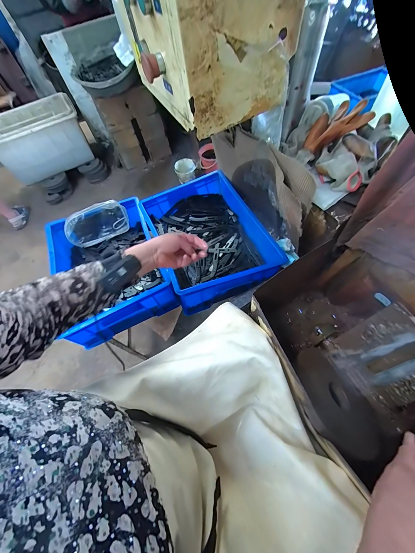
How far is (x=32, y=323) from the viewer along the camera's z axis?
0.945ft

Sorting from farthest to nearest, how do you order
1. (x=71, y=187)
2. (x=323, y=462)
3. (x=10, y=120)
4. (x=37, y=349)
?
(x=71, y=187), (x=10, y=120), (x=323, y=462), (x=37, y=349)

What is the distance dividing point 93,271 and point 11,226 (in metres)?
2.07

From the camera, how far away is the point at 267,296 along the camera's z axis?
2.003 ft

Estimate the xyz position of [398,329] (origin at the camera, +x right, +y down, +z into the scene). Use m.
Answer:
(0.345, 0.095, 0.402)

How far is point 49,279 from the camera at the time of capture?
345 mm

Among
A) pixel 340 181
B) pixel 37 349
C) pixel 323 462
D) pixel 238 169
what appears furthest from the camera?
pixel 238 169

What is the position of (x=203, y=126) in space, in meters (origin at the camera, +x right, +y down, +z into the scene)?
(-0.007, -0.264, 0.392)

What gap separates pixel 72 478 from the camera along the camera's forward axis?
0.17m

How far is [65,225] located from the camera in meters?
0.68

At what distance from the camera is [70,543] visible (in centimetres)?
14.5

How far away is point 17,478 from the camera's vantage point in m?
0.15

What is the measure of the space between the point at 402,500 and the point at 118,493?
11.86 inches

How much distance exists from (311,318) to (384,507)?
1.251ft

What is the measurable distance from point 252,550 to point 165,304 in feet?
1.53

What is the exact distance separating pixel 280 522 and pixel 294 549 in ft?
0.09

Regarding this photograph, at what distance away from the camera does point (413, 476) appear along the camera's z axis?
256 mm

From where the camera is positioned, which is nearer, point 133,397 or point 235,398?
point 133,397

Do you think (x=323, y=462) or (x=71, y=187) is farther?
(x=71, y=187)

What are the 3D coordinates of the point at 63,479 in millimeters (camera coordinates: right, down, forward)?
(-106, 149, 163)

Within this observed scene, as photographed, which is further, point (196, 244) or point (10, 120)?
point (10, 120)

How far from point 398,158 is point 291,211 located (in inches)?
7.21

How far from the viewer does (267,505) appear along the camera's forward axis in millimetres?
326
